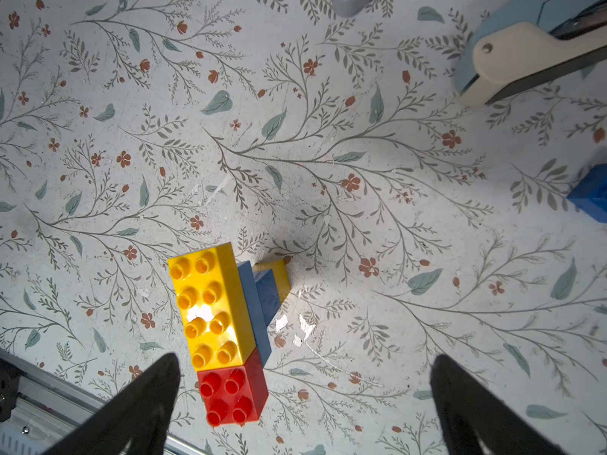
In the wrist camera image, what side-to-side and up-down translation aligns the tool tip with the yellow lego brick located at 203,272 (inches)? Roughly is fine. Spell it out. Left two inches, up zero inches
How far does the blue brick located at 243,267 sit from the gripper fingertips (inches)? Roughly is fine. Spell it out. Three inches
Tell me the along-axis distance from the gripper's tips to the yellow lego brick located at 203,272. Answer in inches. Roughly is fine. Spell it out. Two inches
